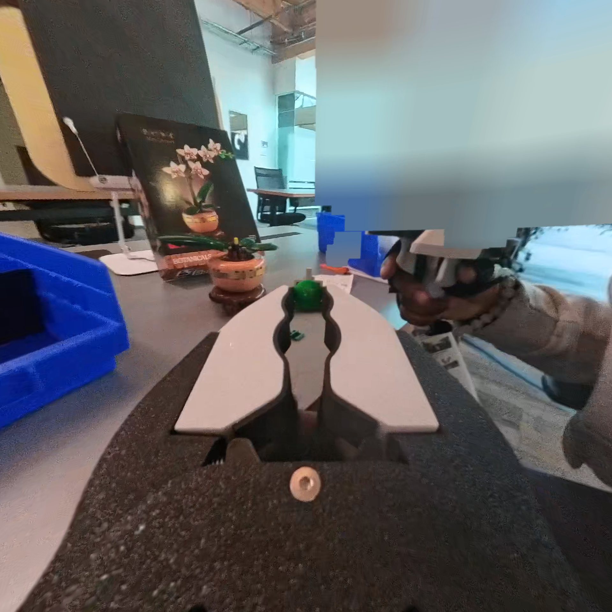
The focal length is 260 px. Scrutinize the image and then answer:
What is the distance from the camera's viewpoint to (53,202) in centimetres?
143.8

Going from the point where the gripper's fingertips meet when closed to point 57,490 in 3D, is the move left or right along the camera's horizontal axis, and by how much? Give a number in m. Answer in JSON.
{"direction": "left", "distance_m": 0.148}

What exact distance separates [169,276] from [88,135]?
0.26m

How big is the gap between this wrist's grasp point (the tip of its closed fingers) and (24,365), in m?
0.20

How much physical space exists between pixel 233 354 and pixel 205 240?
0.28 m

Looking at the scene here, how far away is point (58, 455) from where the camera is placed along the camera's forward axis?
6.75 inches

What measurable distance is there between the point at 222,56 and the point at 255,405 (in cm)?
613.7

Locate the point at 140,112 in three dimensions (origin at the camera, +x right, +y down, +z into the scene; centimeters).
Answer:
(-30.2, -35.1, 46.7)

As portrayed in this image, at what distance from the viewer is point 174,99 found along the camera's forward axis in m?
0.51

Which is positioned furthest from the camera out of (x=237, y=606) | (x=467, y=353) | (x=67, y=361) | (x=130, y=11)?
(x=467, y=353)

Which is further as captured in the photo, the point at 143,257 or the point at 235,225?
the point at 143,257

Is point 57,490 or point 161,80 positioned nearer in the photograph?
point 57,490

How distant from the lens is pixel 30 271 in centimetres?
27.1

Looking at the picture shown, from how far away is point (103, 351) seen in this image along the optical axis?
221mm

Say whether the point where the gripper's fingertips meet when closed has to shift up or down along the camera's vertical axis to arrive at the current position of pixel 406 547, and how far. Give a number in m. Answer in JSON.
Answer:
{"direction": "down", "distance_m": 0.048}

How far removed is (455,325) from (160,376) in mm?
303

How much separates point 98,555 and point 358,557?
42mm

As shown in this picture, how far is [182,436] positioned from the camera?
0.205 ft

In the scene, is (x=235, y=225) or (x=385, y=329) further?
(x=235, y=225)

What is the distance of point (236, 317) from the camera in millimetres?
104

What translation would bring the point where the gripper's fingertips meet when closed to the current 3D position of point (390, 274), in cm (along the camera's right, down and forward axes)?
(7.4, -1.8, 8.0)

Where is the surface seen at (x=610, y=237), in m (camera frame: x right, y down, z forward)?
(4.853, -1.095, 4.091)

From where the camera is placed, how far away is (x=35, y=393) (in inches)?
7.26

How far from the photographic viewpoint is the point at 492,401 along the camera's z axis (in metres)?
1.19

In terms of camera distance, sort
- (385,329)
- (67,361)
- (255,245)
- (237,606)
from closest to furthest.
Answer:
(237,606) < (385,329) < (67,361) < (255,245)

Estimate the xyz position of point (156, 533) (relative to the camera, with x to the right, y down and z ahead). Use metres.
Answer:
(-0.026, 0.039, 0.044)

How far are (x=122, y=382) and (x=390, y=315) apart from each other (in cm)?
33.5
